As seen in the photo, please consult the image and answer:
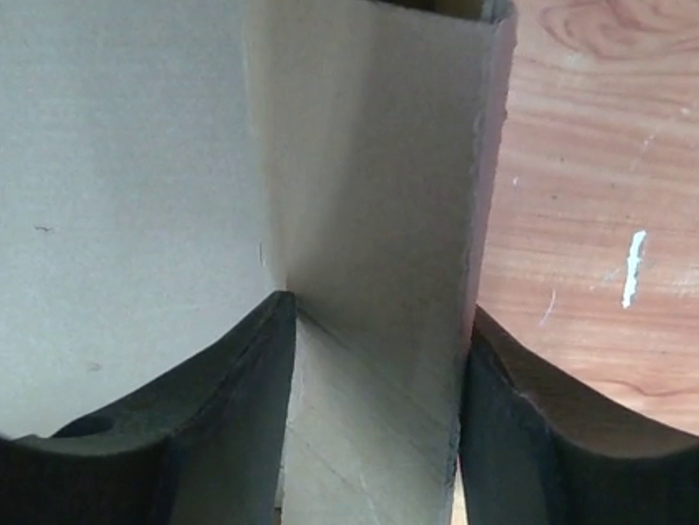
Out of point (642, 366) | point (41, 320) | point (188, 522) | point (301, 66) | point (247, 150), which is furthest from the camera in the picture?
point (642, 366)

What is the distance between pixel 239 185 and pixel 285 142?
0.076 ft

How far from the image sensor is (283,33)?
0.423ft

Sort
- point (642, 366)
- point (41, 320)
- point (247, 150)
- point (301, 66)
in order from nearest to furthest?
1. point (301, 66)
2. point (247, 150)
3. point (41, 320)
4. point (642, 366)

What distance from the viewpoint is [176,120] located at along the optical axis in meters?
0.149

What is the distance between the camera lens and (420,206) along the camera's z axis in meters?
0.114

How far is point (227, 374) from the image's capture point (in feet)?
0.318

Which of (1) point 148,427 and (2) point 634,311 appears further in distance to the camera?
(2) point 634,311

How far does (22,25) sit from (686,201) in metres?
0.169

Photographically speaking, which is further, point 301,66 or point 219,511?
point 301,66

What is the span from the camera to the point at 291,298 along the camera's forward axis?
5.72 inches

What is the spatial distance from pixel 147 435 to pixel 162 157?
0.097 m

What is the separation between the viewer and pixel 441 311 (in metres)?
0.119

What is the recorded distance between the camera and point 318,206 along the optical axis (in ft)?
0.457

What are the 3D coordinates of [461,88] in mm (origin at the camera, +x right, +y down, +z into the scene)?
(18, -28, 99)

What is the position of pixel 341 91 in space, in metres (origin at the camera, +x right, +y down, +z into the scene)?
(-0.002, -0.033, 0.121)

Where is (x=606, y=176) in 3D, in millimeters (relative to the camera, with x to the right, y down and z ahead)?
(67, -22, 164)

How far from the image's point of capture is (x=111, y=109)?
147 mm

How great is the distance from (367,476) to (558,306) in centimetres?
7.5

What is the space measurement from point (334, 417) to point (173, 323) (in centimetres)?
5.5

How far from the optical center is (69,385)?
0.629ft

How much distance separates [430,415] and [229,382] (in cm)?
5.1

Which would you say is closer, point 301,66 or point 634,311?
point 301,66
